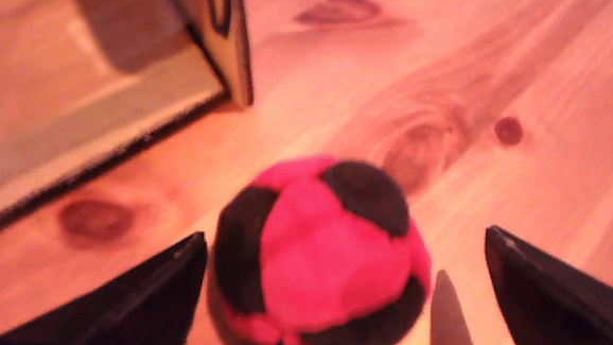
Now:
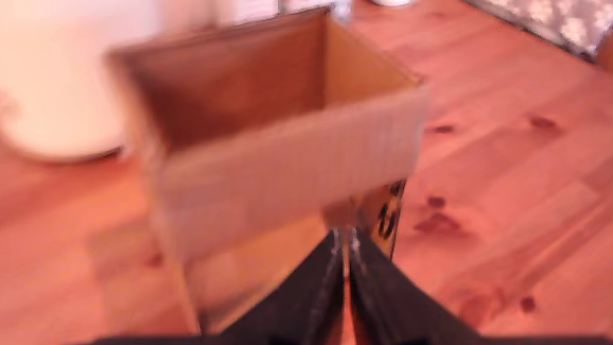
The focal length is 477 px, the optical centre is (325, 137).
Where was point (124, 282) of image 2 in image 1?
out of view
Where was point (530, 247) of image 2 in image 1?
[506, 31]
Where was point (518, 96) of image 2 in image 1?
out of view
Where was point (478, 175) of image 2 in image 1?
out of view
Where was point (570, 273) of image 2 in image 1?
[576, 67]
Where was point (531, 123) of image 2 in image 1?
out of view
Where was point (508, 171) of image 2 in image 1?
out of view
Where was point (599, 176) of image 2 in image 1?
out of view
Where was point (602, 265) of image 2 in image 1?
out of view
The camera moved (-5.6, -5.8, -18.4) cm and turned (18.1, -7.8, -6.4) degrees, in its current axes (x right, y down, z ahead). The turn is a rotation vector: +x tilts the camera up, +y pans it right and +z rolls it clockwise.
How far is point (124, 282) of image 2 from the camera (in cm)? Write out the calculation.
In image 1: out of view, so can't triangulate
Depth by eye ≈ 34.1 cm
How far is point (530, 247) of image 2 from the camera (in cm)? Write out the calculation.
In image 1: (506, 31)
Lens distortion: small
Corrected for the turn = (506, 31) rotated by (-18.1, 7.8, 6.4) degrees = (585, 207)
Parallax in x = 585 - 530 = 55 px
Pixels from centre = 585 - 325 = 260 px
Depth = (focal length * move right - pixels from centre * move ahead) / parallax = (477 * (-5.6) - 260 * (-18.4)) / 55 = (-2671.2 - (-4784)) / 55 = 2112.8 / 55 = 38.4 cm
